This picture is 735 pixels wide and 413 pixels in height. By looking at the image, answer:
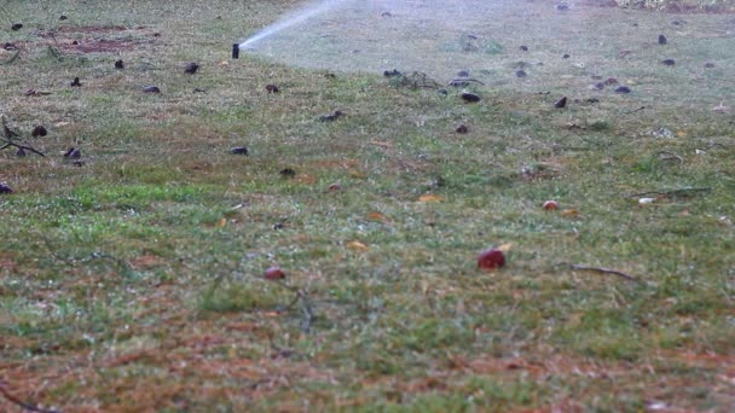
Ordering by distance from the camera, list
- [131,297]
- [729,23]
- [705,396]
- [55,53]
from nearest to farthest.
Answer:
[705,396]
[131,297]
[55,53]
[729,23]

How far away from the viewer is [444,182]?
5.28m

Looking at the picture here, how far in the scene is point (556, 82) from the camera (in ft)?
29.6

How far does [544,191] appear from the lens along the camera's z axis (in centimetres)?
517

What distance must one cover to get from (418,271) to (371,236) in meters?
0.59

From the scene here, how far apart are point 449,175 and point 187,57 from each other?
17.2 feet

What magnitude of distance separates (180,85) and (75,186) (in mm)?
3401

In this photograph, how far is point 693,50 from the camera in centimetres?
1115

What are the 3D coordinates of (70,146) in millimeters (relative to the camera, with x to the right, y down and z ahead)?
(-1875, -378, 6129)

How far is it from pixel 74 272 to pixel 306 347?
1248 millimetres

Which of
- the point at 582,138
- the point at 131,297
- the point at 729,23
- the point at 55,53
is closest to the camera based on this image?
the point at 131,297

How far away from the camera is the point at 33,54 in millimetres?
9953

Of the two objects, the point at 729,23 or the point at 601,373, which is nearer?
the point at 601,373

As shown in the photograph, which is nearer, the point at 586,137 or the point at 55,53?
the point at 586,137

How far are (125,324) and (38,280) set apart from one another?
27.5 inches

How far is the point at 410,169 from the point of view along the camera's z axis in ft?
18.3

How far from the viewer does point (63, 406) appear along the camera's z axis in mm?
2562

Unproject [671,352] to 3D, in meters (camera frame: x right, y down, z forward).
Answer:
(0.91, 0.44, 2.91)

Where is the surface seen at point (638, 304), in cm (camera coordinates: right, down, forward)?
(93, 34, 331)

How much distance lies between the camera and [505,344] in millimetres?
2932

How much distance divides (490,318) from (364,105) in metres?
4.50

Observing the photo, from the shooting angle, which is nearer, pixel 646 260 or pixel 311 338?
pixel 311 338

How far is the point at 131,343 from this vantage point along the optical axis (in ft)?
9.68
